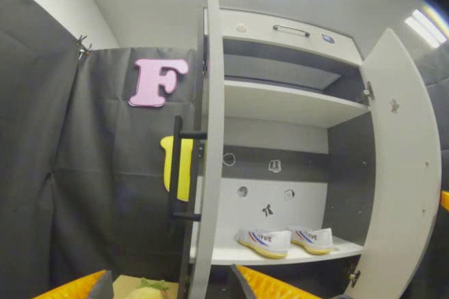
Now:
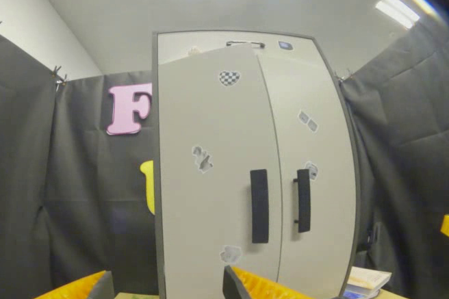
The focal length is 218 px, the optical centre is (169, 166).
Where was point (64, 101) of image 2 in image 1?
[87, 69]
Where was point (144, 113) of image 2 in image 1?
[170, 88]
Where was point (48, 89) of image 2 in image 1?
[71, 56]
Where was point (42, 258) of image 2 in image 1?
[43, 230]
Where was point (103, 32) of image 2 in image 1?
[130, 9]
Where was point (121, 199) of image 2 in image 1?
[136, 173]
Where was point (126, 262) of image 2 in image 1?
[134, 240]
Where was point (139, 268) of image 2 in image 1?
[148, 249]
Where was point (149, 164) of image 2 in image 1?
[169, 139]
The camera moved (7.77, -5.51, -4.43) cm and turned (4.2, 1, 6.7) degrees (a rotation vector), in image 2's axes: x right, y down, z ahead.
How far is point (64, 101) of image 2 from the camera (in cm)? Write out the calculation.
Same point in image 1: (87, 69)
Lens distortion: too large to triangulate
Depth by eye ≈ 128.9 cm
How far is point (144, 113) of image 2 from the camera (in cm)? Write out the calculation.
Same point in image 1: (170, 88)
Lens distortion: too large to triangulate
Depth by eye ≈ 124.7 cm
